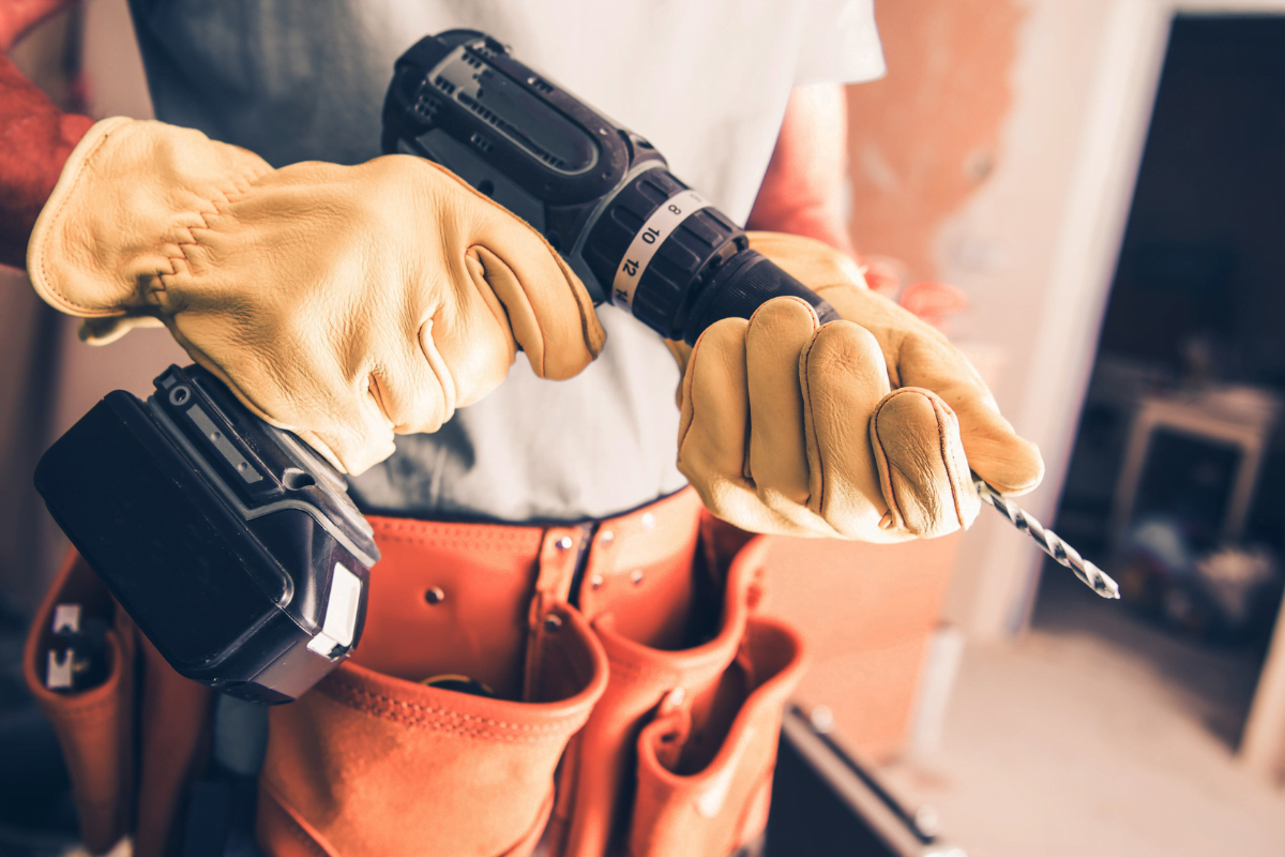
### Give an estimate of the overall length of the black battery. (in cm) Answer in JSON.
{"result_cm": 11.5}

### Would a 6 cm slot accommodate the black battery widthwise? Answer in JSON.
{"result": false}

### From the camera, how far is the power tool (cm)? Answer in JSON.
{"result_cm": 26.6}

### Distance between the power tool at pixel (274,498) and the glove cuff at pixel (130,214) please
(in cm) Answer in JSON.
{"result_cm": 10.6}

